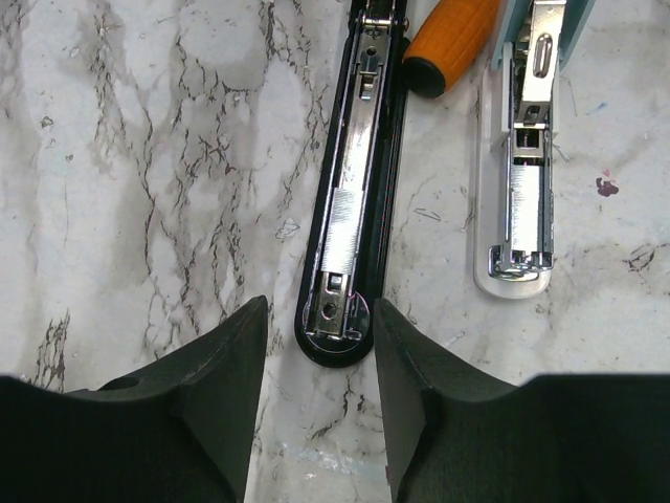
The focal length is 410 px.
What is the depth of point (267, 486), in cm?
17.7
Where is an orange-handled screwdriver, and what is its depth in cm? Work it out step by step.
Pixel: (456, 30)
Endpoints: (424, 24), (474, 58)
Size in the image = √((474 - 424)² + (58 - 24)²) = 60 px
Real size ≈ 2.6 cm
Depth = focal length · real size / size in the image = 410 · 2.6 / 60 = 17.8 cm
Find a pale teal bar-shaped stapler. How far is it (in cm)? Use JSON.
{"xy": [536, 34], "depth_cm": 14.6}
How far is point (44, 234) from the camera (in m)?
0.207
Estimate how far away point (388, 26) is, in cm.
17.4
